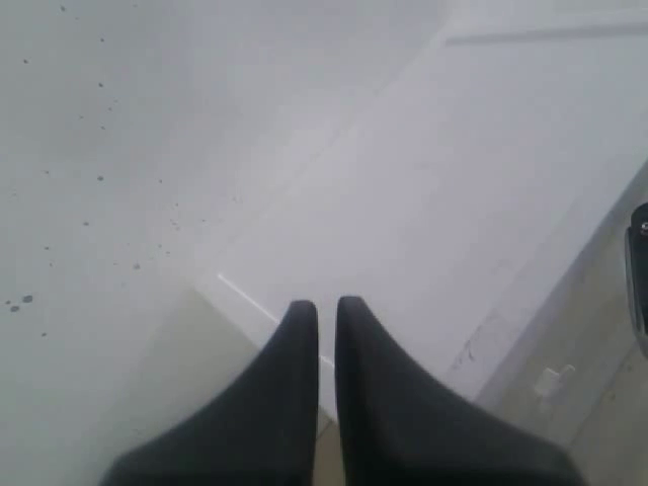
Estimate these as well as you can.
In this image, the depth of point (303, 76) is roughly 43.6cm.
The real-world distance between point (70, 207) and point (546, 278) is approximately 30.5cm.
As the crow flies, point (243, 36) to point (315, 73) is 7.8cm.
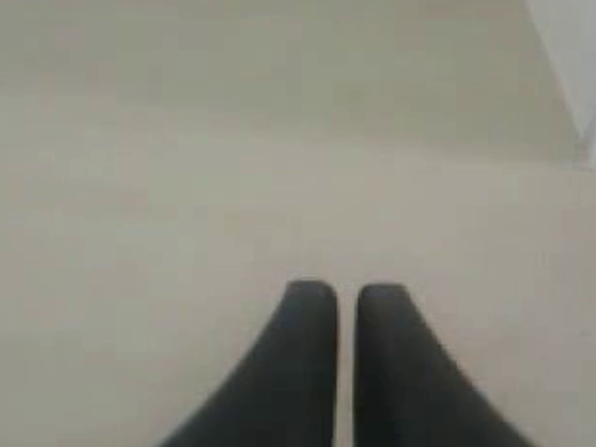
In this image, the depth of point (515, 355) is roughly 35.5cm.
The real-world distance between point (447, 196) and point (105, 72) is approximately 19.5cm.
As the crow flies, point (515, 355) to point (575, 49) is 20.4cm.
